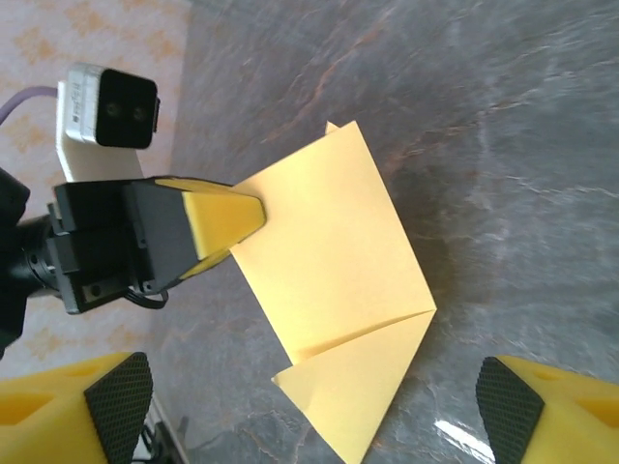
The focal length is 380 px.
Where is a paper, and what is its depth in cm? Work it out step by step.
Pixel: (332, 271)
Edges: (278, 162), (384, 413)
Size in the image = √((384 − 278)² + (413 − 162)²) = 272 px
Actual size ≈ 14.6 cm
Distance = focal length × actual size / size in the image = 380 × 14.6 / 272 = 20.4 cm
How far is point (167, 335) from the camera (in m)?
0.594
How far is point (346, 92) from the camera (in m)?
0.279
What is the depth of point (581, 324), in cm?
14.5
